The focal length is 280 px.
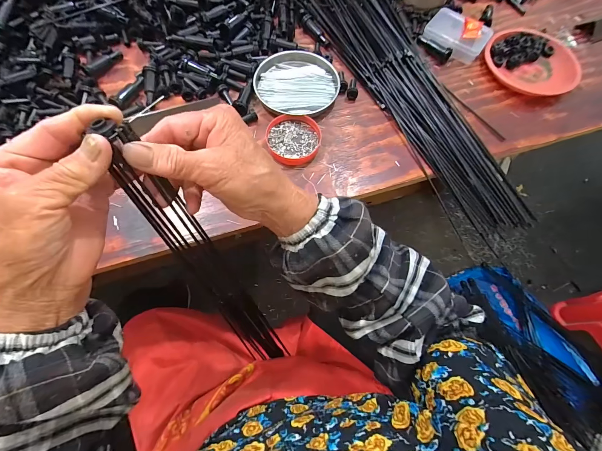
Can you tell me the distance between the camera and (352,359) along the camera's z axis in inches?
18.18

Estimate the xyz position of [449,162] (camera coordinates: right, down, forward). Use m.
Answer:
(0.219, -0.093, 0.415)

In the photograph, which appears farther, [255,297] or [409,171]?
[255,297]

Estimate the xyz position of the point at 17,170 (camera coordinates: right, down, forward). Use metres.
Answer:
(-0.176, -0.034, 0.174)

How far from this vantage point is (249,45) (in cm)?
46.9

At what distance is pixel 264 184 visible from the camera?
21.2cm

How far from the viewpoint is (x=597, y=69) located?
508 mm

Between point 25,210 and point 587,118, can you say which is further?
point 587,118

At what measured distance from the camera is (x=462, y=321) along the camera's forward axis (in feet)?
0.84

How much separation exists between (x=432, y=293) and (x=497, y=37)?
1.698ft

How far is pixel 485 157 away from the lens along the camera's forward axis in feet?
1.34

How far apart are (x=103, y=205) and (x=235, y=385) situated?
353 mm

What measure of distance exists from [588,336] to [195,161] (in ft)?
4.59

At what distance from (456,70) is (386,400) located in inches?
20.56

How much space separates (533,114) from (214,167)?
53.9cm

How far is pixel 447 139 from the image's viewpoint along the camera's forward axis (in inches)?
16.83

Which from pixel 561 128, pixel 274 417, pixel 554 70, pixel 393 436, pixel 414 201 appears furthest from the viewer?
pixel 414 201

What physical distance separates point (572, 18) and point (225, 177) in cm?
78.5

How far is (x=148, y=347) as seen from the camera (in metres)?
0.51

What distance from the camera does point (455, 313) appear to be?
0.26 metres

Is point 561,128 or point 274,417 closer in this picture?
point 274,417

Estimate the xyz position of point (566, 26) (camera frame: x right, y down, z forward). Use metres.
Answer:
(0.515, -0.386, 0.544)

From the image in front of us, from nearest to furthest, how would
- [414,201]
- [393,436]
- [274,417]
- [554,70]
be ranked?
[393,436], [274,417], [554,70], [414,201]
